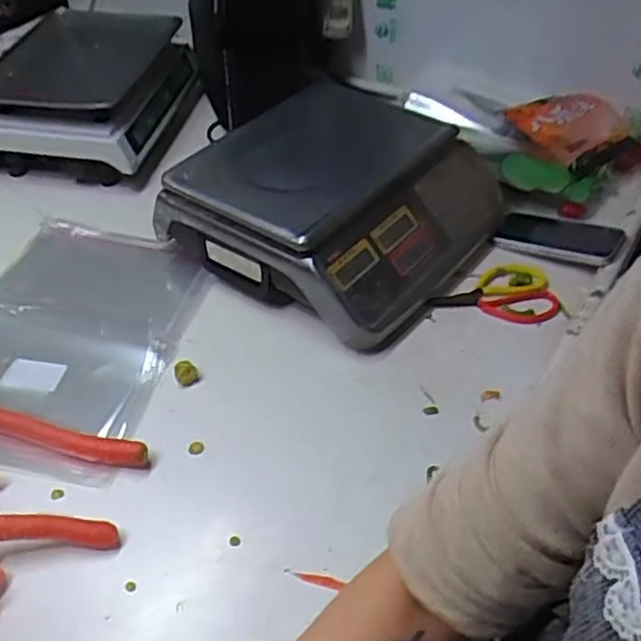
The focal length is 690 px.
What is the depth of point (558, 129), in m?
0.97
